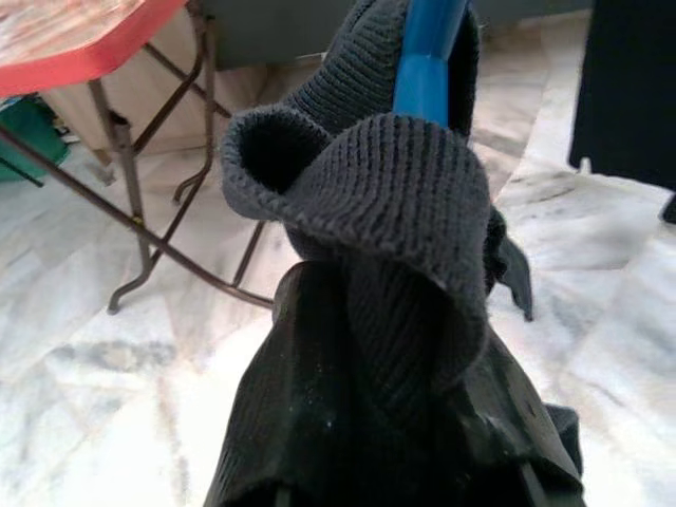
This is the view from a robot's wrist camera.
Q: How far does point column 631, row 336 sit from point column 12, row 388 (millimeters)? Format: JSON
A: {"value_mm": 1354}
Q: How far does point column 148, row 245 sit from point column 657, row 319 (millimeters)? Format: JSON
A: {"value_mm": 1000}
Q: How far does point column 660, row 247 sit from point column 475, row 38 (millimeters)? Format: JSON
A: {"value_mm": 988}
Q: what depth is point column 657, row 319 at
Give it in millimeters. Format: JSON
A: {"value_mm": 777}
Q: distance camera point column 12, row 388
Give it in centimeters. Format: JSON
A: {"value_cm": 101.9}
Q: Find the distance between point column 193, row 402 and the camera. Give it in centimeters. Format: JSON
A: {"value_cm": 88.6}
